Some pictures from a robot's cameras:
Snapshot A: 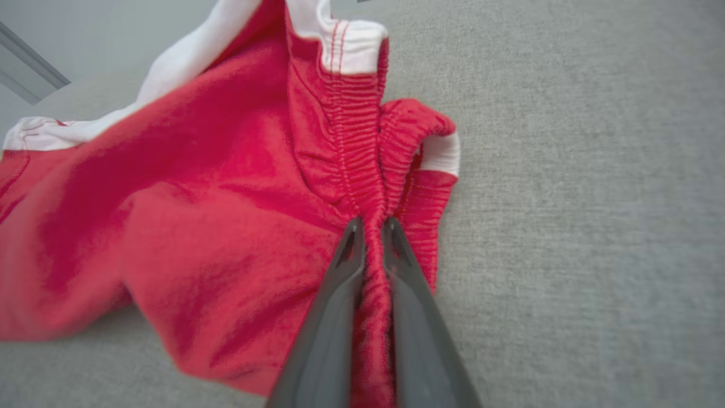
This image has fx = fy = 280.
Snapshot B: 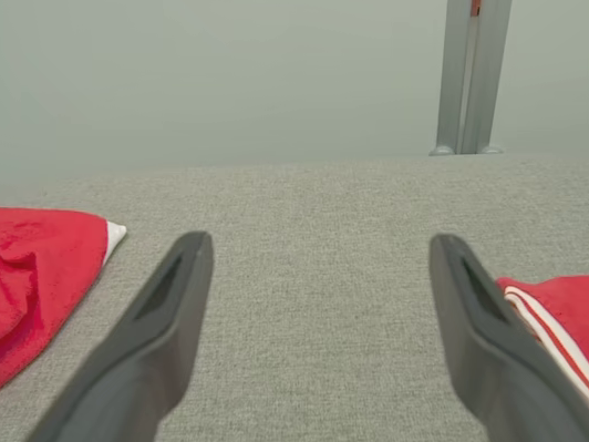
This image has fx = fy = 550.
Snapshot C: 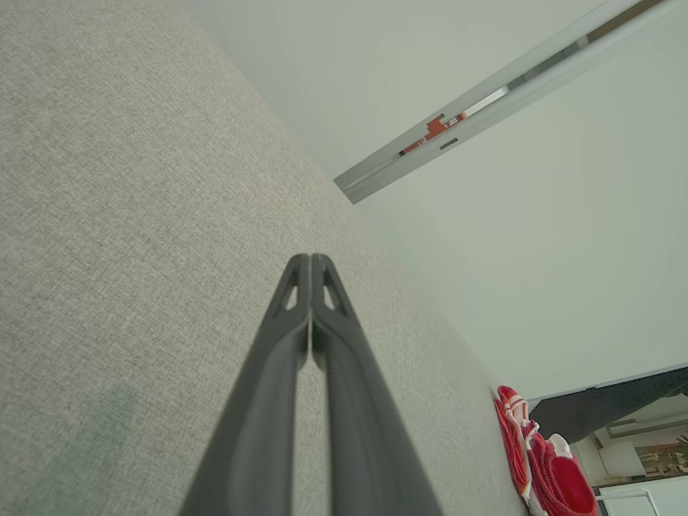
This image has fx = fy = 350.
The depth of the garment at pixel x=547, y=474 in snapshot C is 20.7 inches.
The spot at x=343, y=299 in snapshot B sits 12.0 inches from the camera.
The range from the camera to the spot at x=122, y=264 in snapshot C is 6.5 inches.
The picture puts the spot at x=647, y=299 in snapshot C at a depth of 36.3 inches.
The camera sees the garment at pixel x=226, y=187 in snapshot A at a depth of 4.5 inches.
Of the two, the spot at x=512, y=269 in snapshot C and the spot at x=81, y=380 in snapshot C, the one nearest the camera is the spot at x=81, y=380 in snapshot C.
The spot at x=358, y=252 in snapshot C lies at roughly 15.7 inches from the camera.
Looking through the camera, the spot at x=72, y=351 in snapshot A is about 4.4 inches away.
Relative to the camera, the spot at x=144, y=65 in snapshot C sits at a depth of 9.3 inches.
